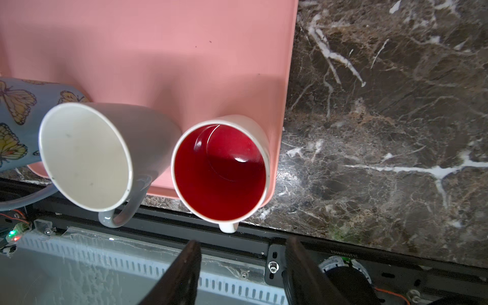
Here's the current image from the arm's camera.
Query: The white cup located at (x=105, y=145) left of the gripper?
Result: Yes.
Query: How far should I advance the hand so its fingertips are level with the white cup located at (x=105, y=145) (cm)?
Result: 10.0 cm.
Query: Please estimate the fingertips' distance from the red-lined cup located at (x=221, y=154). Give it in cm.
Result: 13.4 cm.
